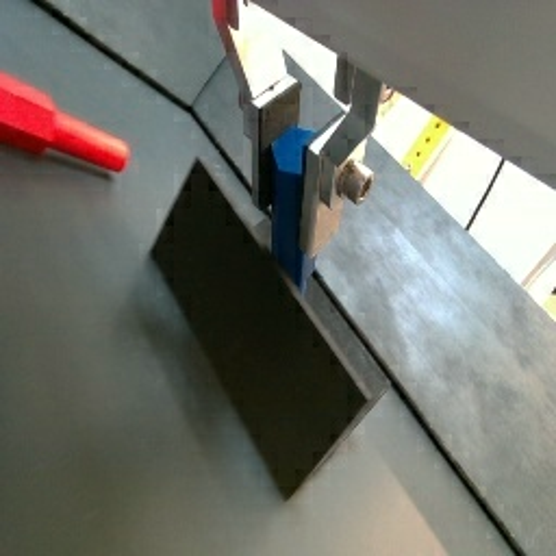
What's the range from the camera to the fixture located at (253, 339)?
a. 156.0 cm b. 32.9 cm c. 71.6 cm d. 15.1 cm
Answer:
d
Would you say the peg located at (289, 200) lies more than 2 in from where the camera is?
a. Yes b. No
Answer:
a
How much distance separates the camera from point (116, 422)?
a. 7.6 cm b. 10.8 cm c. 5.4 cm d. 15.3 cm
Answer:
b
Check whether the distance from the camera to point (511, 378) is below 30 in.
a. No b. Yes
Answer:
b
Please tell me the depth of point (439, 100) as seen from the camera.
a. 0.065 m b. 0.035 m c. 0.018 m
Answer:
a
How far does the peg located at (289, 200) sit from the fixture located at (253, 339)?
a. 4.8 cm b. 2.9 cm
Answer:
a
